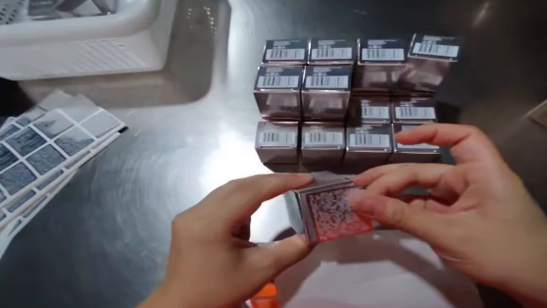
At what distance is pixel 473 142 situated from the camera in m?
0.17

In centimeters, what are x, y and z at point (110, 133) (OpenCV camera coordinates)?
(-19.9, -3.3, 38.1)

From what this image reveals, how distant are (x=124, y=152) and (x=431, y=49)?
0.35m

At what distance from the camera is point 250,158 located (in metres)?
0.35

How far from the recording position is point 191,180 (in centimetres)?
34.1

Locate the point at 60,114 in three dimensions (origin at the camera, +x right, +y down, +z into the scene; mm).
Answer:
(-280, -69, 411)

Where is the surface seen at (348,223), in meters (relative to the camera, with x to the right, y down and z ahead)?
(0.046, 0.057, 0.189)

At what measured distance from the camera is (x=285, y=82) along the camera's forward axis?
0.27m

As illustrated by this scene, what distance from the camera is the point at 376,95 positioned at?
310mm

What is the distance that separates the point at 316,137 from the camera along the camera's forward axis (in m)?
0.29

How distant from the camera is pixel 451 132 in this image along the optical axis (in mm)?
178

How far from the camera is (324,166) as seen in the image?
1.112 ft

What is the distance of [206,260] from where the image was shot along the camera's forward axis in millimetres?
177

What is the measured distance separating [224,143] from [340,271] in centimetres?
22.1

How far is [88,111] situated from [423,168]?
0.41 meters
